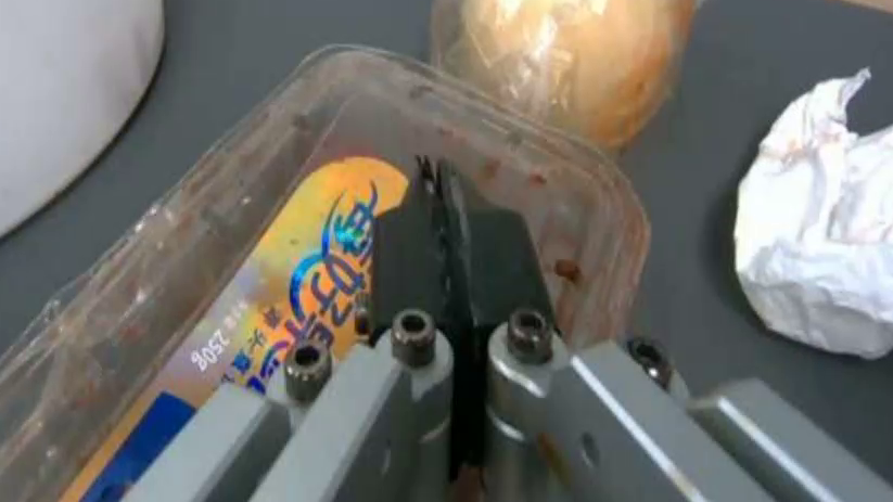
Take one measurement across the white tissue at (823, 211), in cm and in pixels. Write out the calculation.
Real size ≈ 7.4 cm
Edges: (823, 82), (823, 348)
Apparent size = 348 - 82 = 266 px
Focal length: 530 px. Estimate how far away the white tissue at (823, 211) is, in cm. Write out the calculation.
Distance from the camera = focal length · real size / apparent size = 530 · 7.4 / 266 = 14.7 cm
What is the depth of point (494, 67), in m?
0.178
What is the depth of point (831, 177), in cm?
14.4
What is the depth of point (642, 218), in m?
0.170
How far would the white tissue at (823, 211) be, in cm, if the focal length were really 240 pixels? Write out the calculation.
Distance from the camera = focal length · real size / apparent size = 240 · 7.4 / 266 = 6.7 cm
